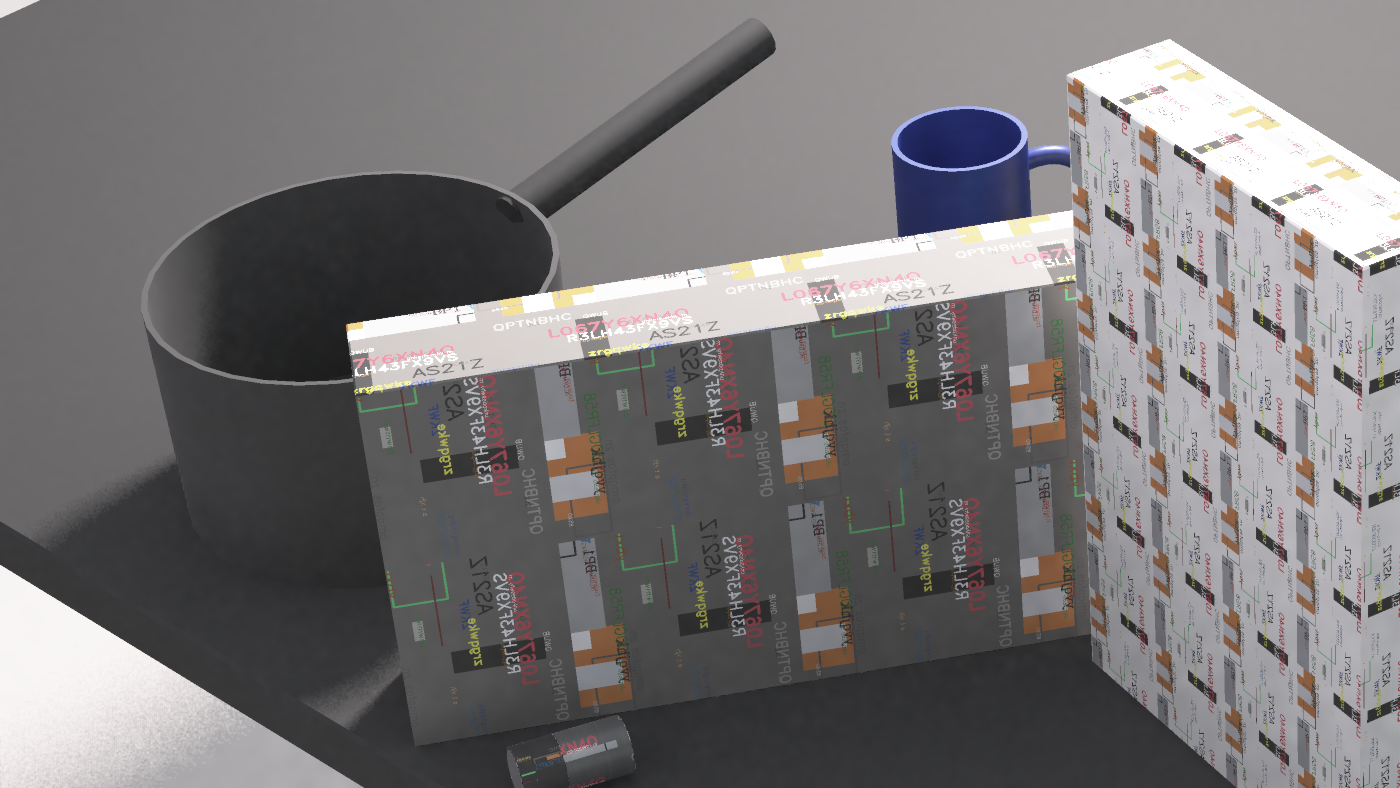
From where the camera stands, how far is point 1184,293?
55.50 inches

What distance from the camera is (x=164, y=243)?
199.5 cm

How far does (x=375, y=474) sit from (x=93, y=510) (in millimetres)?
310

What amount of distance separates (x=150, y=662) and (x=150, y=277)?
1519 mm

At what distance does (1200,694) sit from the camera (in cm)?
150.9

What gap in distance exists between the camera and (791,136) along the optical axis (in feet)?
6.67

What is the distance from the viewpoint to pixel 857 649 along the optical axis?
5.226ft

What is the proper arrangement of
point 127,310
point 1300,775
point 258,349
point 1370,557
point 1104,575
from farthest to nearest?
point 127,310
point 258,349
point 1104,575
point 1300,775
point 1370,557

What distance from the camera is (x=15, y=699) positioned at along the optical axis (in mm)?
3173

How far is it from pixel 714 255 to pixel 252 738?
50.53 inches

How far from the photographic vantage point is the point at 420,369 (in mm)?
1500

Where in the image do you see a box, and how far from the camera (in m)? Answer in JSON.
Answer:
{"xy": [729, 476], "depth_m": 1.536}

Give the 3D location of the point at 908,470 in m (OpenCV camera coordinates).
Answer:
(0.089, 0.033, 1.548)

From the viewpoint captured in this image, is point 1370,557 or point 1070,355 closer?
point 1370,557

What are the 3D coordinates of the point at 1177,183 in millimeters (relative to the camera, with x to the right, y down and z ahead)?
(184, -81, 1386)

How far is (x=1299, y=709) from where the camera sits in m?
1.44

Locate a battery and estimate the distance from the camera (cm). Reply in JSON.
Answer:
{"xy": [573, 756], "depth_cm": 153.3}

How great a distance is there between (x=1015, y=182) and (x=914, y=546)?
314mm
